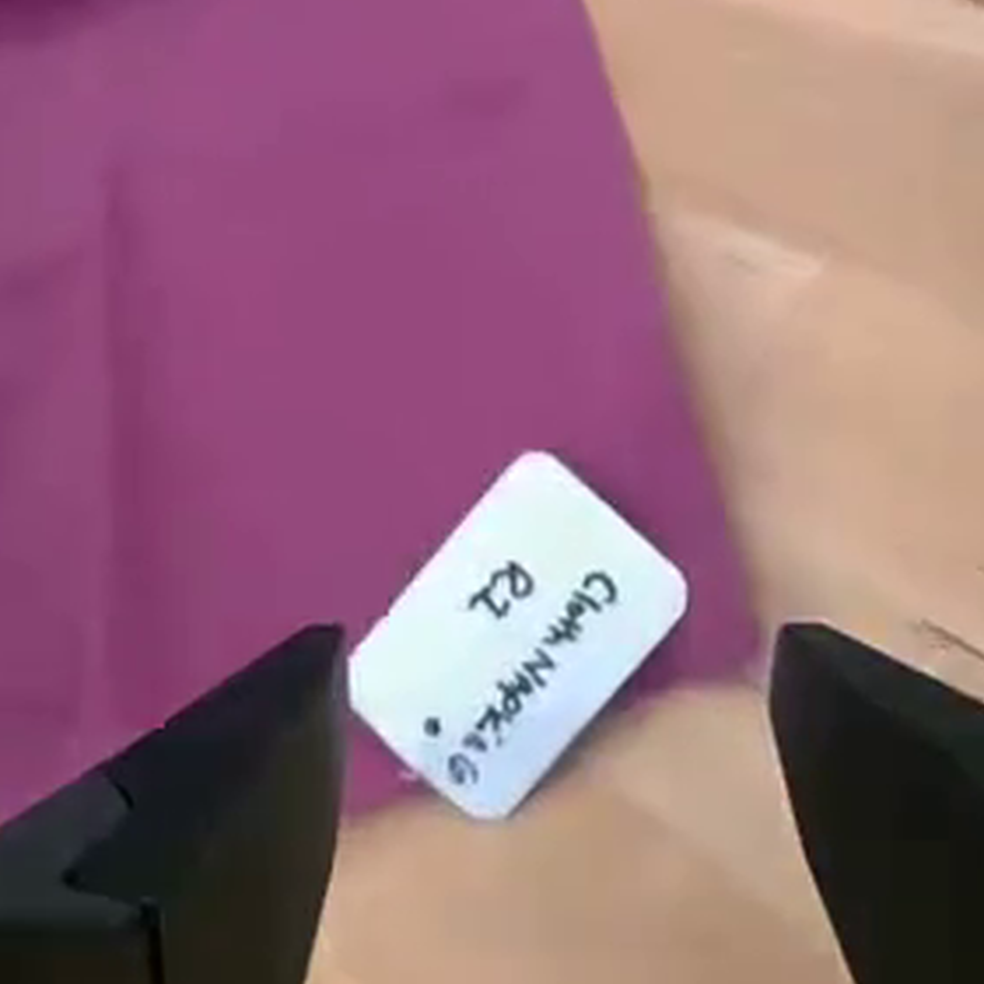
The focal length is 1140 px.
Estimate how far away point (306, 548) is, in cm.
19.8
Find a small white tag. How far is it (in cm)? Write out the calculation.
Location: (513, 639)
Edge pixels: (408, 764), (619, 512)
Size in pixels = √((619 - 408)² + (764 - 512)²) = 329 px
Real size ≈ 4.8 cm
Distance = focal length × real size / size in pixels = 1140 × 4.8 / 329 = 16.6 cm
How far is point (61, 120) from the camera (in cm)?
28.6
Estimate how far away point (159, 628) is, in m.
0.21
